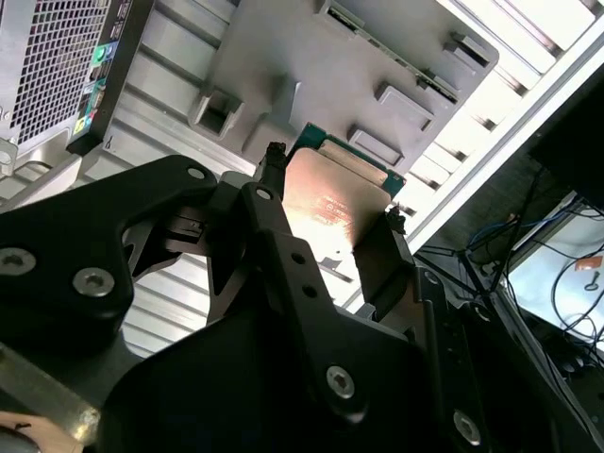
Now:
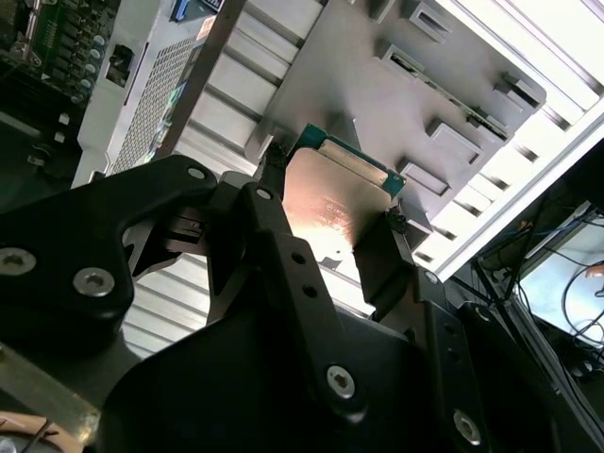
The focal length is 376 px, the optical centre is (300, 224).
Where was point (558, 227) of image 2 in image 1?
[544, 218]
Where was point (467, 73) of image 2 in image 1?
[414, 31]
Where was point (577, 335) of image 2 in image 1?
[567, 329]
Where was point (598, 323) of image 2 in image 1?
[589, 317]
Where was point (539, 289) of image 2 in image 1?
[528, 282]
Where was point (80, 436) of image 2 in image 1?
on the gripper
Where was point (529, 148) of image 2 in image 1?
[487, 116]
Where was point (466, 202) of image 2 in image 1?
[425, 175]
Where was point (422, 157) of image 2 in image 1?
[372, 124]
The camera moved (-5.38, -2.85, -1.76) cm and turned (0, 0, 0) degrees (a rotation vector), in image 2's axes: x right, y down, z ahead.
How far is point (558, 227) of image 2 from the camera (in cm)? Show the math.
Match in image 1: (544, 218)
Lens distortion: small
Corrected for the turn = (544, 218) rotated by (0, 0, 0) degrees = (544, 218)
Shift in x = 544 - 558 = -14 px
Pixels from centre = 544 - 300 = 244 px
Depth = (focal length * move right - pixels from centre * move ahead) / shift = (376 * (-5.38) - 244 * (-1.76)) / (-14) = (-2022.88 - (-429.44)) / (-14) = -1593.44 / (-14) = 113.8 cm
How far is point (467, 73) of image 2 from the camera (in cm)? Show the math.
Match in image 1: (414, 31)
Lens distortion: small
Corrected for the turn = (414, 31) rotated by (0, 0, 0) degrees = (414, 31)
Shift in x = 414 - 467 = -53 px
Pixels from centre = 414 - 300 = 114 px
Depth = (focal length * move right - pixels from centre * move ahead) / shift = (376 * (-5.38) - 114 * (-1.76)) / (-53) = (-2022.88 - (-200.64)) / (-53) = -1822.24 / (-53) = 34.4 cm
